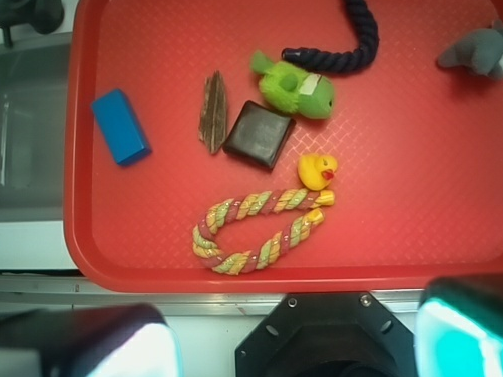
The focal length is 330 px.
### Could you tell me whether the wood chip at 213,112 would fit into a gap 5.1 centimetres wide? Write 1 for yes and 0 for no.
1

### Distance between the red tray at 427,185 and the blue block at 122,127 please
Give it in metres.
Looks like 0.26 metres.

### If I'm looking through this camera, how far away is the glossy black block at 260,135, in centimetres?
The depth is 26 centimetres.

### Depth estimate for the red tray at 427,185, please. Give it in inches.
About 11 inches from the camera.

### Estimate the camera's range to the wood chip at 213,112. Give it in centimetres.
Estimated at 28 centimetres.

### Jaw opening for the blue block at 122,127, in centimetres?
roughly 3 centimetres

